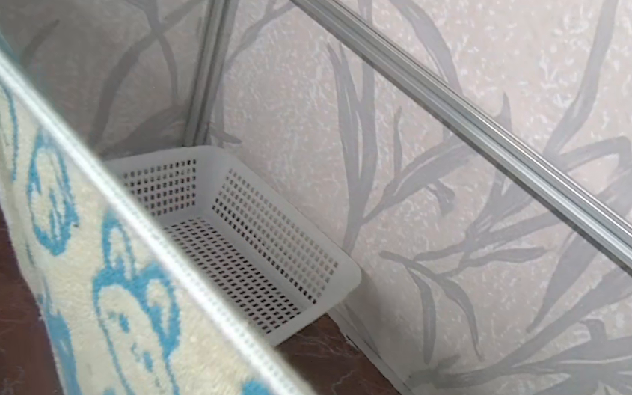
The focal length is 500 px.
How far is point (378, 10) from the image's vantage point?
712mm

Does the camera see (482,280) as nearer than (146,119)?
Yes

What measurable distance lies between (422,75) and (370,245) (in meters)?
0.266

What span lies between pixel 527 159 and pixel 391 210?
237 mm

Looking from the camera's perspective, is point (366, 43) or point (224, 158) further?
point (224, 158)

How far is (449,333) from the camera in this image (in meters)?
0.713

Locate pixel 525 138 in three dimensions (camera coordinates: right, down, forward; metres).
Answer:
(0.258, -0.067, 0.584)

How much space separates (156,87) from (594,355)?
0.808 m

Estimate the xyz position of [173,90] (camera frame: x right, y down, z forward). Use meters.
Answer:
(-0.238, -0.175, 0.979)

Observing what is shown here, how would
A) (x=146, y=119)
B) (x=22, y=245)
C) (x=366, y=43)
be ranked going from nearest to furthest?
(x=22, y=245), (x=366, y=43), (x=146, y=119)

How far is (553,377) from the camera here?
60.3 cm

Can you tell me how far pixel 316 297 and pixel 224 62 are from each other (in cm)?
43.8

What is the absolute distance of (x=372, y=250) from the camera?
2.603 ft

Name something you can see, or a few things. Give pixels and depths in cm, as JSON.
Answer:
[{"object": "white perforated basket", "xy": [247, 230], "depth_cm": 87.7}]

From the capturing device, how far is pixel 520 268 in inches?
24.23

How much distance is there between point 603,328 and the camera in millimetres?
546

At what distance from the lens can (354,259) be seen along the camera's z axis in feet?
2.700

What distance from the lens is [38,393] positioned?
2.018ft
